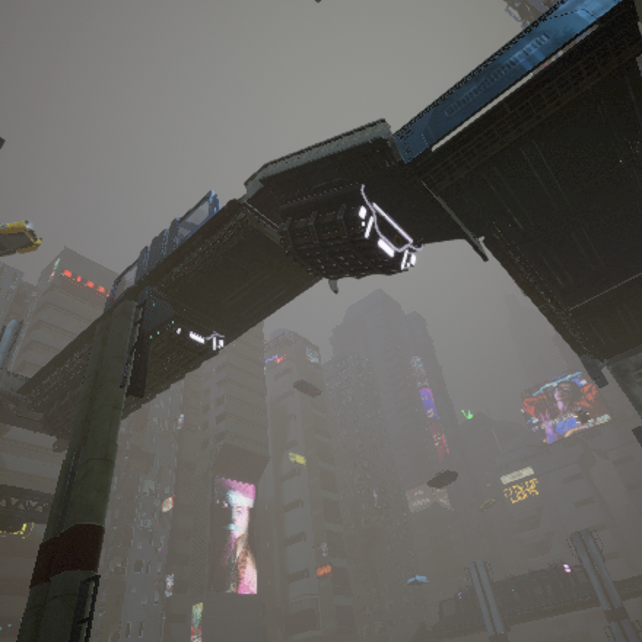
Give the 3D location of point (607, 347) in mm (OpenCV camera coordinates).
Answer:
(13930, 1237, 22571)

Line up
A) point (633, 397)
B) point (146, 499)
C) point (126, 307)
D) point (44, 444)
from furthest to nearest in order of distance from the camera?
point (146, 499) > point (44, 444) > point (633, 397) > point (126, 307)

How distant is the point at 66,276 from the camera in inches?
2414

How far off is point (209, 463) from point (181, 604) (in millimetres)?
17050

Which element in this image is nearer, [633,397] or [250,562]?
[633,397]

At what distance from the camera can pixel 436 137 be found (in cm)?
1214

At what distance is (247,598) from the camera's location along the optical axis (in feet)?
203

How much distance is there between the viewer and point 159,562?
57026mm

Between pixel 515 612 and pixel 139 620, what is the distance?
44271 mm

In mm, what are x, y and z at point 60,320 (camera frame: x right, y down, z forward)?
(-32450, -296, 58685)

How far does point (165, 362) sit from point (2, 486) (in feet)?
44.3

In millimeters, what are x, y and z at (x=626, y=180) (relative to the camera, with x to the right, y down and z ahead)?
(9778, -4545, 14619)

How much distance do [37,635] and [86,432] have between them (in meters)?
5.41

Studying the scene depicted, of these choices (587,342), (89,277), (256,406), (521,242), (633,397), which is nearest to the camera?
(521,242)

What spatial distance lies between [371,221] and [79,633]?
43.4 feet

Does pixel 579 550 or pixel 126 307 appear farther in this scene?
pixel 579 550

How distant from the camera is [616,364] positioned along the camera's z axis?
24.5 metres

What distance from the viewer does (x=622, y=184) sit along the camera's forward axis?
14.7m

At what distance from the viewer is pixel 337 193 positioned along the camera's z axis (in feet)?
49.9

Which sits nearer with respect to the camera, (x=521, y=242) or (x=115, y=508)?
(x=521, y=242)

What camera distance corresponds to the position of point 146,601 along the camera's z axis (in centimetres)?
5357

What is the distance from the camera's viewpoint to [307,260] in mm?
17283

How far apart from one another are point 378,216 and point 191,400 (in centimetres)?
6570
